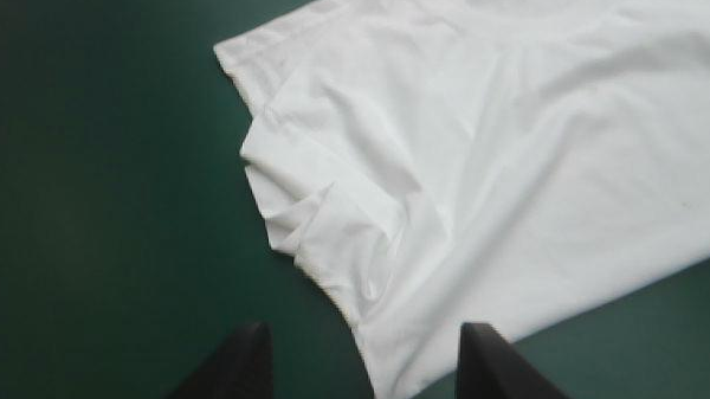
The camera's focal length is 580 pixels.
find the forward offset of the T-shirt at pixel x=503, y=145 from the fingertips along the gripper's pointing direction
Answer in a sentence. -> The fingertips would draw even with the T-shirt at pixel x=503, y=145 after a forward move of 12.8 inches.
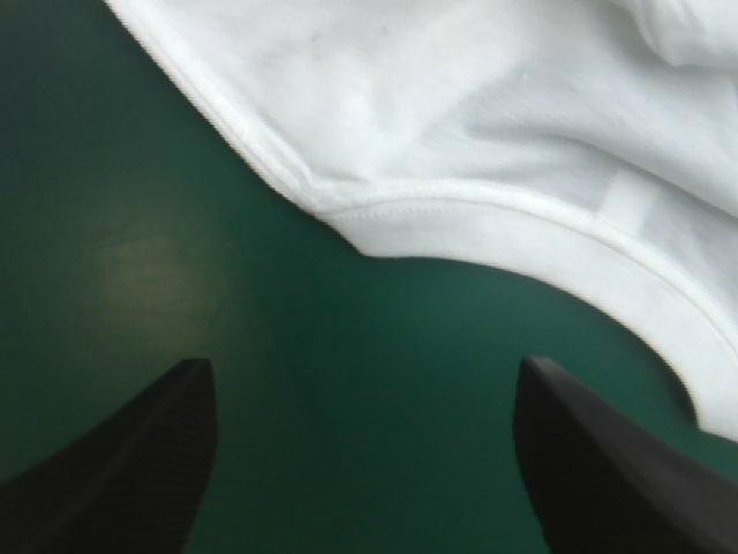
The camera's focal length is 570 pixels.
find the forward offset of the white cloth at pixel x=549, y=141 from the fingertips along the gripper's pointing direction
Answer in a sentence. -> The fingertips would draw even with the white cloth at pixel x=549, y=141 after a forward move of 2.8 inches.
